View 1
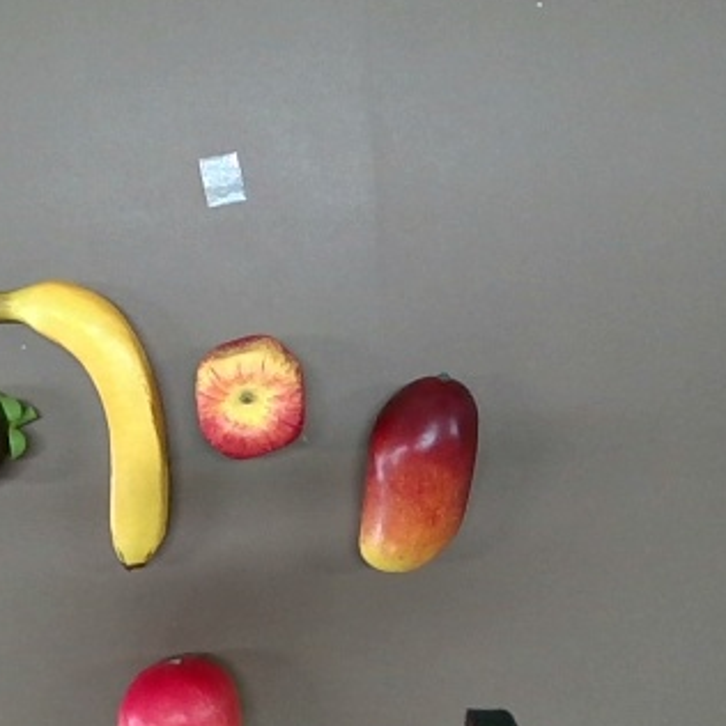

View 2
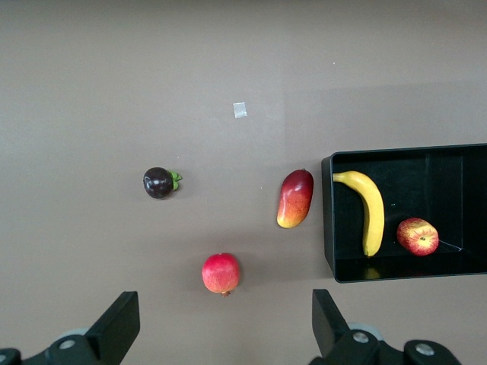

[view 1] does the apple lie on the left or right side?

left

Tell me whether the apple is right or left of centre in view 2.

right

